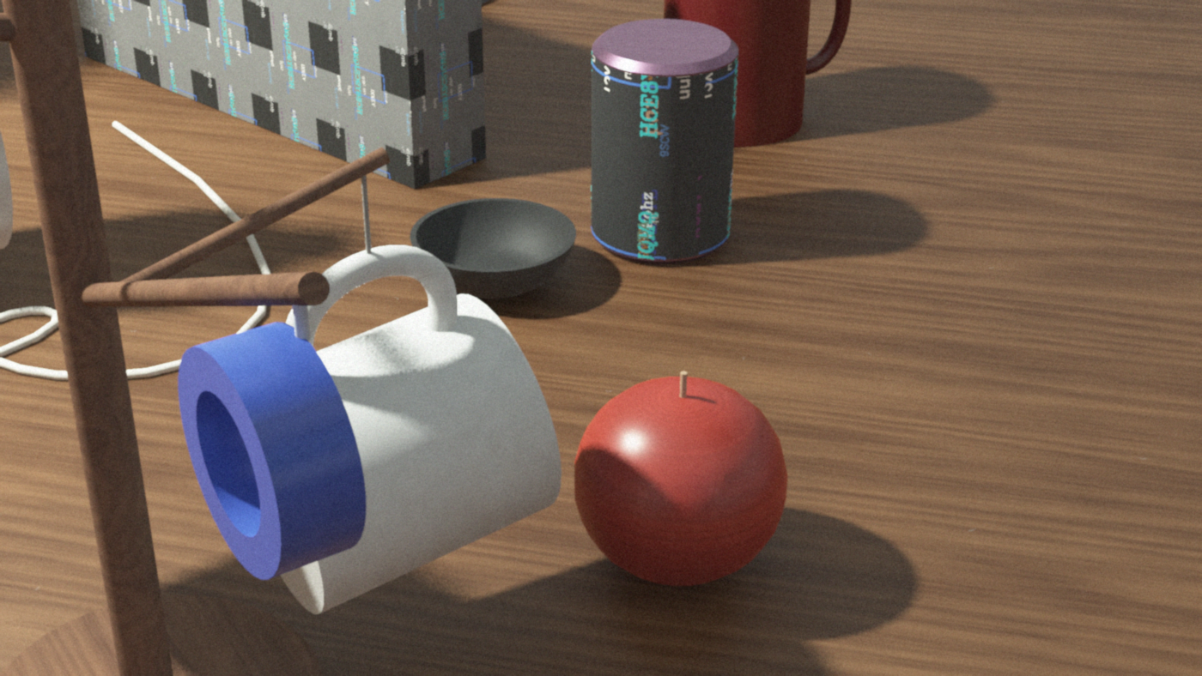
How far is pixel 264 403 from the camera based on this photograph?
1.110 feet

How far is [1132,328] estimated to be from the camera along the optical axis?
2.739 feet

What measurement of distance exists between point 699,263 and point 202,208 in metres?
0.278

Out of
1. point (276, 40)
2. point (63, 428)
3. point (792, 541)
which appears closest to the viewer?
point (792, 541)

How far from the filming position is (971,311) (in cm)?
84.9

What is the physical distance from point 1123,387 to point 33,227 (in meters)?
0.568

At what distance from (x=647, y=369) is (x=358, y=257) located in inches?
10.59

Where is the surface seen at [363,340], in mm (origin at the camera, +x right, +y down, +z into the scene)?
(-81, 1, 582)

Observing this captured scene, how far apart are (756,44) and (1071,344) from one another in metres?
0.278

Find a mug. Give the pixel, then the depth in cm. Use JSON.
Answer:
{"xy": [430, 429], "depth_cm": 55.9}

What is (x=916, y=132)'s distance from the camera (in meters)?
1.045

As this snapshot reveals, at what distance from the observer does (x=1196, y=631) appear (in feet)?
2.089

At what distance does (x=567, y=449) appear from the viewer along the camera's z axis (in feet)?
2.428

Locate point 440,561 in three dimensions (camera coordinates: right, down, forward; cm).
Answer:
(-6.3, 8.7, 67.1)

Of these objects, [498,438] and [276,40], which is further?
[276,40]

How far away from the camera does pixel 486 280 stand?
2.717 ft

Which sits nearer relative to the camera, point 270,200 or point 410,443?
point 410,443

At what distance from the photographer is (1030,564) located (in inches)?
26.45
